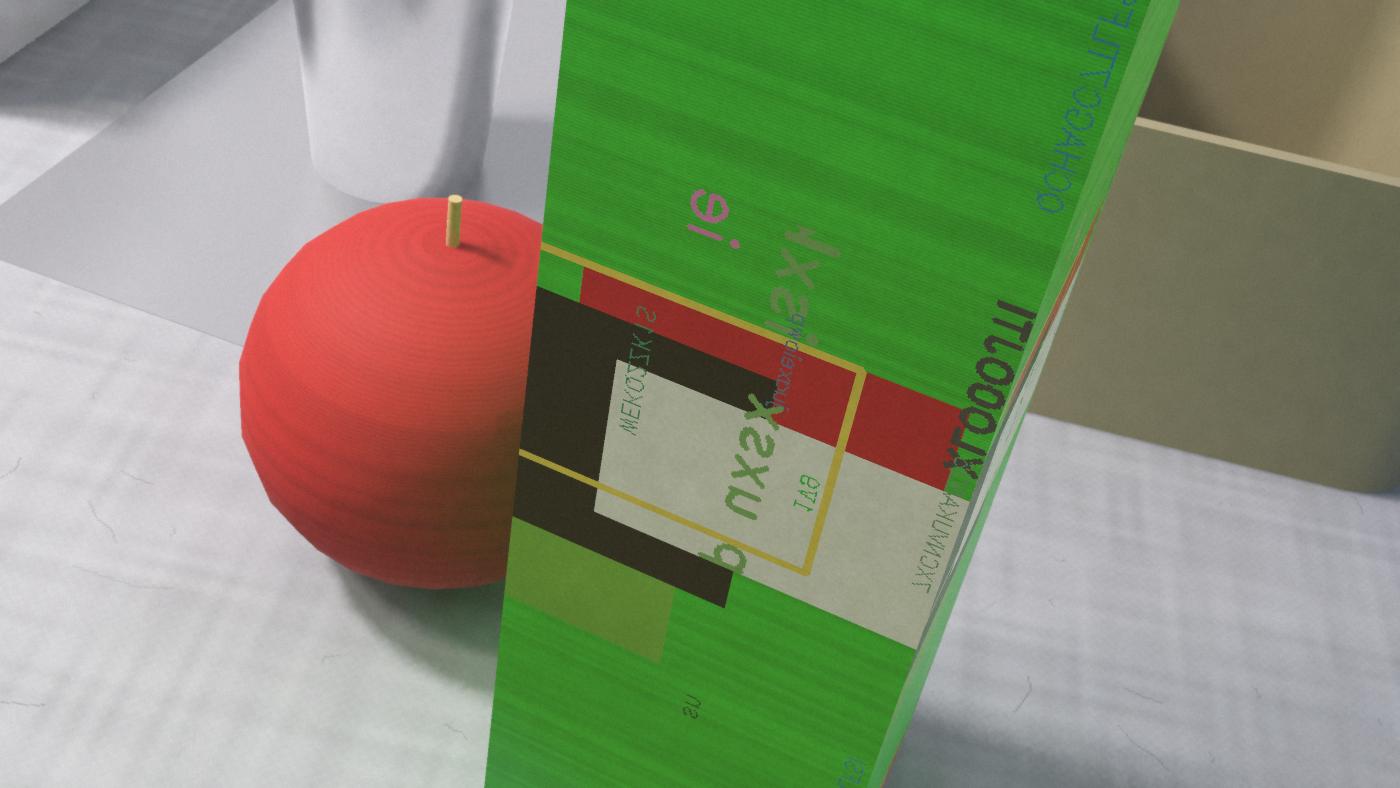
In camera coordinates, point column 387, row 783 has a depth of 0.30 m.
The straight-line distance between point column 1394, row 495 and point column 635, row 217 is 0.29 m.
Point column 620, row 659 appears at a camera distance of 0.24 m.
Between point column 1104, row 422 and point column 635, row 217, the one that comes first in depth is point column 635, row 217.
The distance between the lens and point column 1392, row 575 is 0.38 m.
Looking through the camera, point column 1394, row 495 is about 0.41 m away.
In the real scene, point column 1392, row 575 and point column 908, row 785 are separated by 0.15 m, point to point.
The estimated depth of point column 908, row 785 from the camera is 0.31 m.
